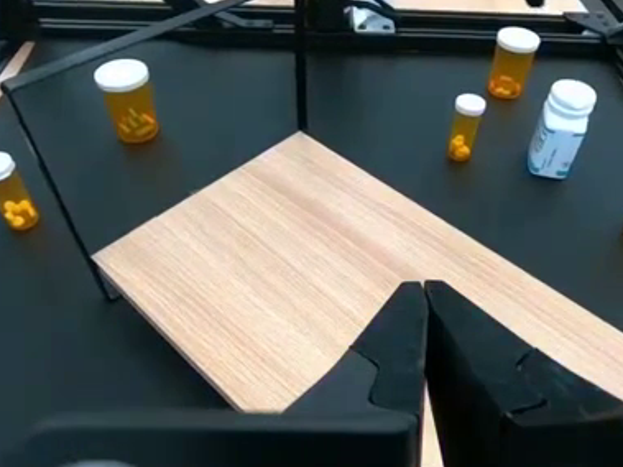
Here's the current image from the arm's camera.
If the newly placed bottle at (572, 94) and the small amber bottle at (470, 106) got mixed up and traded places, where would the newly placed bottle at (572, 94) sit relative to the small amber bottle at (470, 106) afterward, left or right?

left

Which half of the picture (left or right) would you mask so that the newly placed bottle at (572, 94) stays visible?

left

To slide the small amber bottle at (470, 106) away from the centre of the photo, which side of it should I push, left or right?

left

